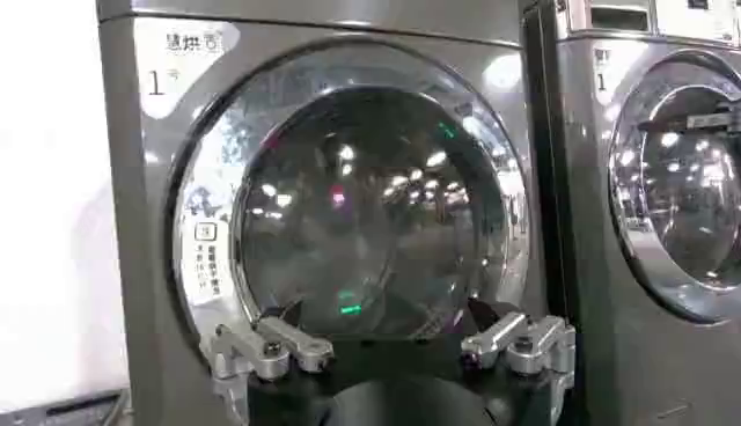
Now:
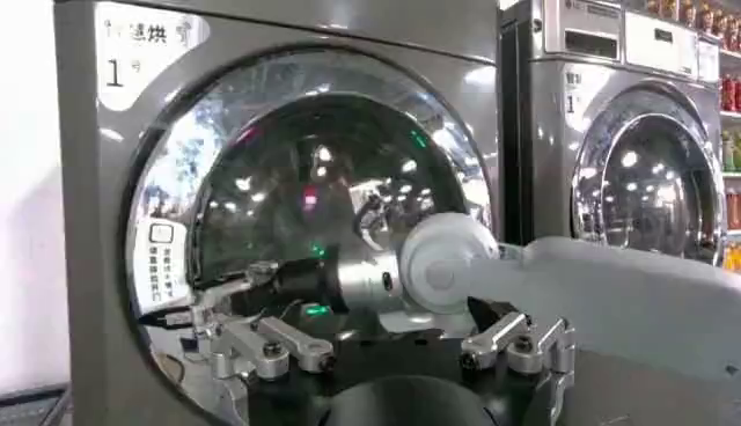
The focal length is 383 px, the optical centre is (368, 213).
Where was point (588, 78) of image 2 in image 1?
[618, 53]
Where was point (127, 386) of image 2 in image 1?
[181, 381]
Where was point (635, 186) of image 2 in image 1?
[677, 167]
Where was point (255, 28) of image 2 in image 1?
[281, 30]
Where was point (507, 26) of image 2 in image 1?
[530, 9]
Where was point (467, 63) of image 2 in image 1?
[491, 48]
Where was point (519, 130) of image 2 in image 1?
[548, 113]
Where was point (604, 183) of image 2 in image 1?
[644, 164]
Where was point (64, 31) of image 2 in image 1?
[108, 49]
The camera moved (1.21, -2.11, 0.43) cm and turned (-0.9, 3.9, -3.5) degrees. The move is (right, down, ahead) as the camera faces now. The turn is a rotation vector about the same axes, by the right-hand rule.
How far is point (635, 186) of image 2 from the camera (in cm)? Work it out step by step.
In image 1: (677, 167)
Lens distortion: small
Without the rotation = (677, 167) rotated by (0.9, -3.9, 3.5) degrees = (639, 181)
Disparity in y = 181 − 186 = -5 px, too small to triangulate
Estimated depth ≈ 87.6 cm
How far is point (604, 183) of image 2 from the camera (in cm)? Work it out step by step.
In image 1: (644, 164)
Lens distortion: small
Without the rotation = (644, 164) rotated by (0.9, -3.9, 3.5) degrees = (609, 176)
Disparity in y = 176 − 183 = -7 px, too small to triangulate
Estimated depth ≈ 78.9 cm
